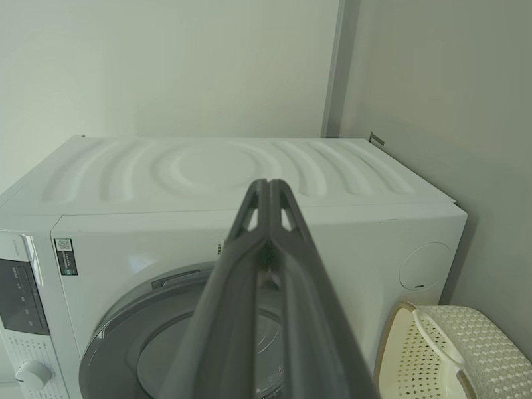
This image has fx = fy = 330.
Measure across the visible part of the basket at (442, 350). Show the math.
Real size: about 20.8 cm
Edge pixels: (378, 350), (519, 350)
Size in pixels = 519 - 378 = 141 px
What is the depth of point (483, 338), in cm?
45.8
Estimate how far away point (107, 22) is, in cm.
86.7
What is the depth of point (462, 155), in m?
0.571
